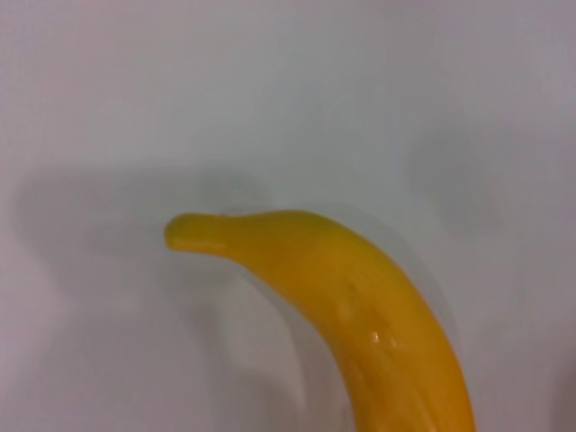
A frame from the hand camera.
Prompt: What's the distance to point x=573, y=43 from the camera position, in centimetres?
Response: 20.8

